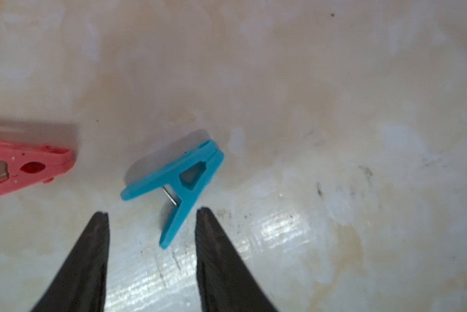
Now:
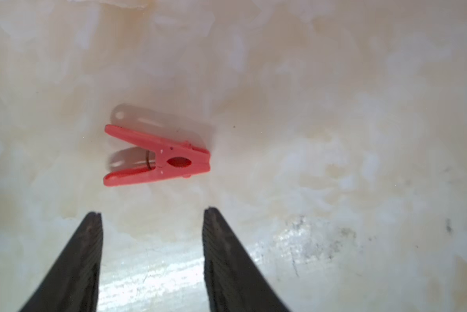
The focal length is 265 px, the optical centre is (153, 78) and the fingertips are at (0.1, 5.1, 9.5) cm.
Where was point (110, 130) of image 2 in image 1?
out of view
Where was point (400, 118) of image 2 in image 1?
[260, 86]
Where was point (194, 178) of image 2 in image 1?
[57, 181]
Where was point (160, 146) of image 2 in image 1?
[12, 154]
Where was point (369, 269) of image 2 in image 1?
[248, 248]
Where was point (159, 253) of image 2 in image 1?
[36, 268]
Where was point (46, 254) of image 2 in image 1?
out of view
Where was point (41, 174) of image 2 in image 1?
out of view
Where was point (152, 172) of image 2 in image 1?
[7, 183]
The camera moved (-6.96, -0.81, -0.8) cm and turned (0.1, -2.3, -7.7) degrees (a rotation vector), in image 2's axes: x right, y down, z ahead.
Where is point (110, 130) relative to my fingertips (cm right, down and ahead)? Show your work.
Match in image 1: out of view, so can't triangulate
Depth: about 14.2 cm
Right of the camera: about -2.3 cm
Down from the camera: about 2.6 cm
From the fingertips = (right, down, depth) - fingertips = (-2.3, 2.6, 14.2) - (0.1, 5.1, 9.5) = (-2.4, -2.5, 4.7) cm
Between the fingers? no
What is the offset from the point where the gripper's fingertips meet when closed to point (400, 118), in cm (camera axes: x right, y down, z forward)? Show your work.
Match in image 1: (260, 86)
Lens distortion: small
Without the rotation = (260, 86) rotated by (-0.1, 2.3, 7.7) degrees = (270, 102)
Disparity in x = 270 - 400 = -130 px
Pixels from centre = 270 - 153 = 117 px
Depth = (focal length * move right - pixels from centre * move ahead) / disparity = (265 * (-6.96) - 117 * (-0.8)) / (-130) = (-1844.4 - (-93.6)) / (-130) = -1750.8 / (-130) = 13.5 cm
Right of the camera = (x - centre x) * depth / focal length = (400 - 153) * 13.5 / 265 = 12.6 cm
Down from the camera = (y - centre y) * depth / focal length = (118 - 78) * 13.5 / 265 = 2.0 cm
From the fingertips = (right, down, depth) - fingertips = (12.6, 2.0, 13.5) - (0.1, 5.1, 9.5) = (12.5, -3.1, 4.0) cm
Between the fingers? no
